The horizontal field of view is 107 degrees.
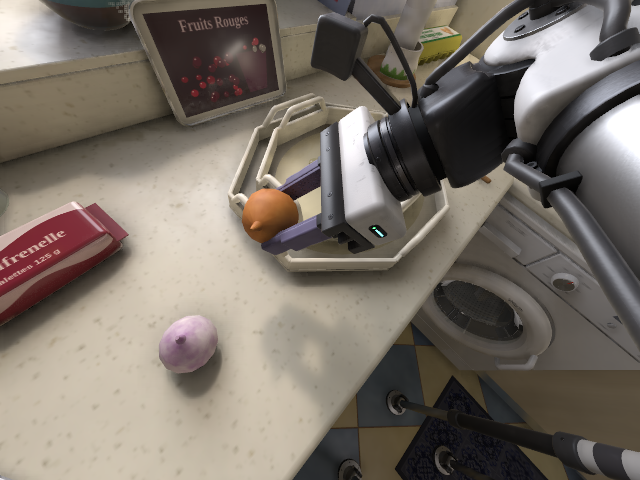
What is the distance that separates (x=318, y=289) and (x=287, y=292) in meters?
0.047

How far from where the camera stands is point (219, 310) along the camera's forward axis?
31.8 centimetres

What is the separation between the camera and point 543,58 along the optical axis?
0.102m

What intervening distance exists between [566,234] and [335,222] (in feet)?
2.463

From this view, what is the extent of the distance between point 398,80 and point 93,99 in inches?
28.94

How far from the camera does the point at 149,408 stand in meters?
0.256

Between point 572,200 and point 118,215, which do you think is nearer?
point 572,200

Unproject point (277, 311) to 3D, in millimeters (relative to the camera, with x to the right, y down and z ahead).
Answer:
(-60, 101, 333)

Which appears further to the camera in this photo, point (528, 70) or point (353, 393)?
point (353, 393)

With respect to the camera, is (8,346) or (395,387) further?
(395,387)

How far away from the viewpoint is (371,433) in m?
1.024

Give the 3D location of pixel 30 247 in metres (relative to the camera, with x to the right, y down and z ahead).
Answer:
(-0.326, 0.008, 0.266)

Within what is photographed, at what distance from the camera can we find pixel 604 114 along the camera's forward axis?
0.256 ft

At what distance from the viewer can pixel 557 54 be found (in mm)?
98

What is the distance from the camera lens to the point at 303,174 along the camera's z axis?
235 mm

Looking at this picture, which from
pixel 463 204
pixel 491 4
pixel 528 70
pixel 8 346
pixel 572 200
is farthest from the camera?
pixel 491 4

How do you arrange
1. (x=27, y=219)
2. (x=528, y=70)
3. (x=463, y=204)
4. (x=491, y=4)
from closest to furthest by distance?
(x=528, y=70)
(x=27, y=219)
(x=463, y=204)
(x=491, y=4)

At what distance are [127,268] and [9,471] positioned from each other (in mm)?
203

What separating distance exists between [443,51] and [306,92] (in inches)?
23.60

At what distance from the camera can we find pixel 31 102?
0.328m

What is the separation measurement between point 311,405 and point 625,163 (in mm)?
330

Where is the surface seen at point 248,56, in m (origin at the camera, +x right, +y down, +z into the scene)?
(-0.145, -0.373, 0.479)

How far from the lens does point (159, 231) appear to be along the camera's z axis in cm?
35.2
